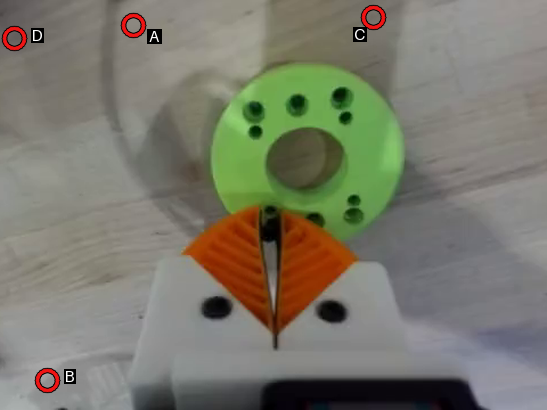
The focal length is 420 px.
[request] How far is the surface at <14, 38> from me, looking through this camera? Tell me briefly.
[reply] The surface at <14, 38> sits about 19.4cm away.
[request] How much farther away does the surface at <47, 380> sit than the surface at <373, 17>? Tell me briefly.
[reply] By about 9.9cm.
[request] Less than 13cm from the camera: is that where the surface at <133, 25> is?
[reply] No.
